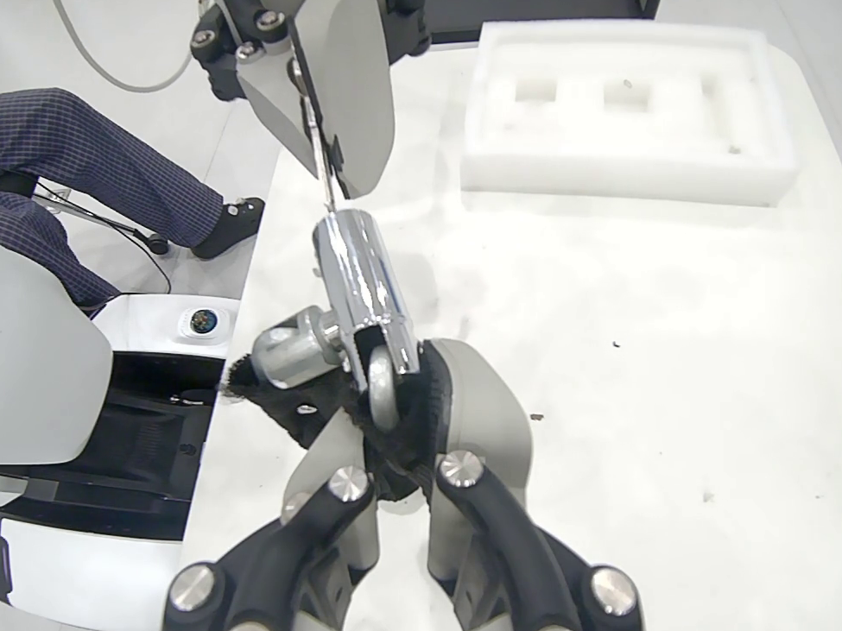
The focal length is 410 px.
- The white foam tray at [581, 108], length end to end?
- ~30 centimetres
